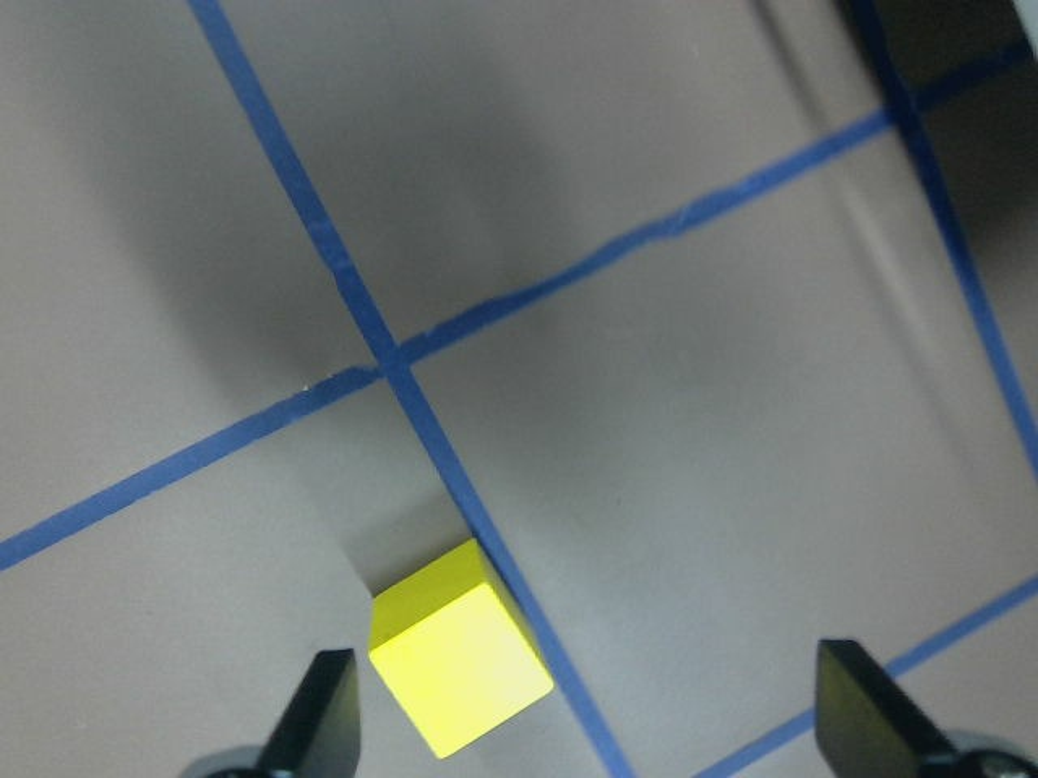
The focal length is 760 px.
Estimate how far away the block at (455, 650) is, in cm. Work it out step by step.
Actual size ≈ 6.6 cm
Endpoints: (409, 577), (501, 722)
Size in pixels = √((501 − 409)² + (722 − 577)²) = 172 px
Depth = focal length × actual size / size in pixels = 760 × 6.6 / 172 = 29.2 cm
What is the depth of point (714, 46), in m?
0.300
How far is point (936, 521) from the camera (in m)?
0.353
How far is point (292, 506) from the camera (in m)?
0.300
